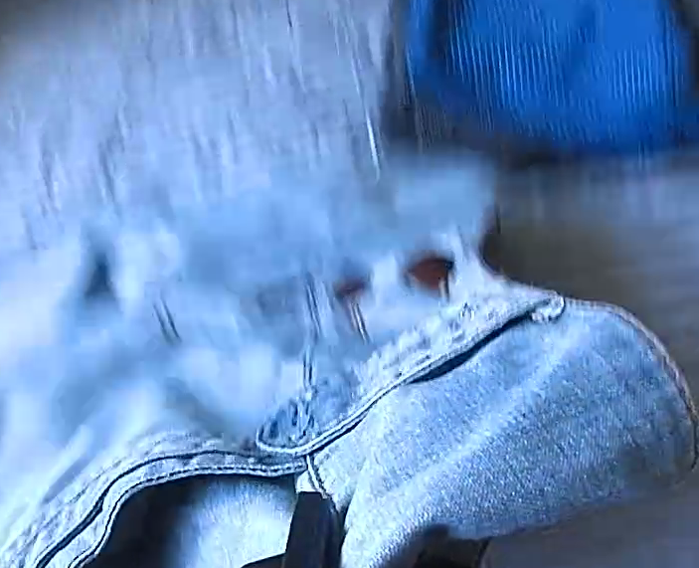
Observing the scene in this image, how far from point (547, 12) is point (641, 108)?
0.371ft

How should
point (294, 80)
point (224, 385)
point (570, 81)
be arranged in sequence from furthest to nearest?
point (294, 80), point (570, 81), point (224, 385)

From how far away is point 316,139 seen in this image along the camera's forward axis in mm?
471

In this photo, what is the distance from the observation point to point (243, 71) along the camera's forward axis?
22.14 inches

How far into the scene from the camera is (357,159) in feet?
1.473

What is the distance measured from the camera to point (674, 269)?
1.145ft

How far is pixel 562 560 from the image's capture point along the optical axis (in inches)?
10.41

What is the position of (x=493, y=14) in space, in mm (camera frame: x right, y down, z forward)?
(108, -207, 429)

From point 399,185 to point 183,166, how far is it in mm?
188

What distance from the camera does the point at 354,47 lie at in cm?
55.5

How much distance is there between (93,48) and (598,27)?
1.926ft

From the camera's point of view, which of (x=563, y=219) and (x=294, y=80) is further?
(x=294, y=80)

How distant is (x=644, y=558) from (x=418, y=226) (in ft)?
0.744

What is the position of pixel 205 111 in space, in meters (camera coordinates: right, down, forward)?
(-0.128, -0.156, 0.528)

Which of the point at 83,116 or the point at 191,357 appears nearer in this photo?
the point at 191,357

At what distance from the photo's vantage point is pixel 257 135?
0.490 meters

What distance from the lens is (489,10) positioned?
0.433 meters

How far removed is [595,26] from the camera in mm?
384

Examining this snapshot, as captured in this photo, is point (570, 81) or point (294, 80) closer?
point (570, 81)

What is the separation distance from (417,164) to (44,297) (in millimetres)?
282

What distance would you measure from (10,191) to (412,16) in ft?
1.294

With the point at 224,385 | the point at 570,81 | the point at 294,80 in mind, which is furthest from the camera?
the point at 294,80

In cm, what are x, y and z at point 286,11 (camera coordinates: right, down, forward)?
(-6.9, -30.3, 63.4)
